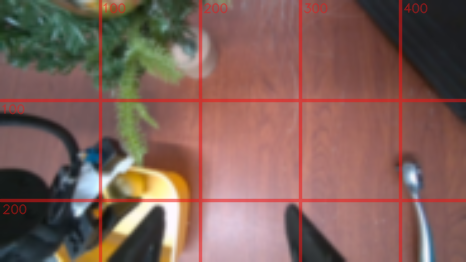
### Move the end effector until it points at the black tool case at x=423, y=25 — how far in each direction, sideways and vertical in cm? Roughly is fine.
23 centimeters to the right, then 8 centimeters up

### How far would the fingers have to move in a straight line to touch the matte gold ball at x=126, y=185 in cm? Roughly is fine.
30 centimeters

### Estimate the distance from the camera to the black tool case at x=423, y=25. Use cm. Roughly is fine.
21 centimeters

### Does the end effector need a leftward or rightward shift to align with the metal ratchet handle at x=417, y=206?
right

